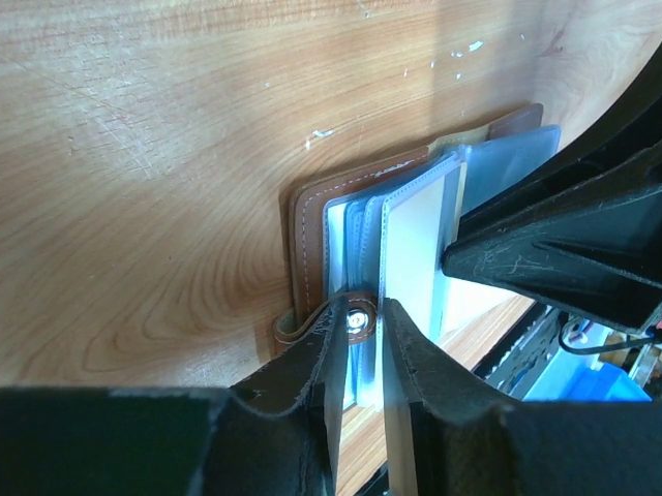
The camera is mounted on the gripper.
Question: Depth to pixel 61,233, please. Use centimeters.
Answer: 8.9 cm from the camera.

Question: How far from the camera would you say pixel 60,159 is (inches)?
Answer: Its depth is about 3.3 in.

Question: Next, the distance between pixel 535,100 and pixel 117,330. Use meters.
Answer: It's about 0.208 m.

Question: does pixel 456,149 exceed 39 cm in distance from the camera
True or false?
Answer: false

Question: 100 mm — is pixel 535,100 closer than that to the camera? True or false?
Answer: false

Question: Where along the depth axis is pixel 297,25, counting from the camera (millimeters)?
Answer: Somewhere near 107 mm.

